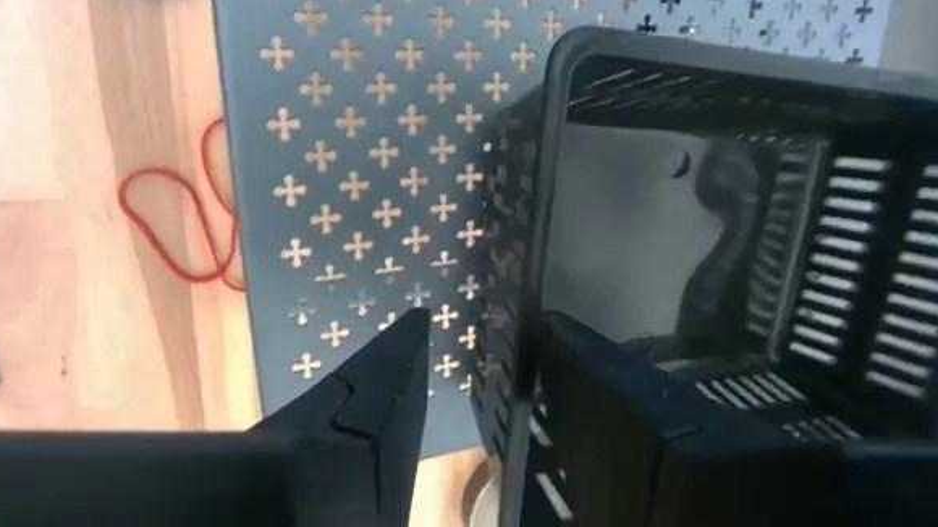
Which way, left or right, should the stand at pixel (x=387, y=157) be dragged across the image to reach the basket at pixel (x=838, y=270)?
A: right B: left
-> A
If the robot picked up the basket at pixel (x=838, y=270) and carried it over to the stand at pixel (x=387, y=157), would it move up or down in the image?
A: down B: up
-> B
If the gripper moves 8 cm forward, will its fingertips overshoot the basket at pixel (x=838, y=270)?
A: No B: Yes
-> B
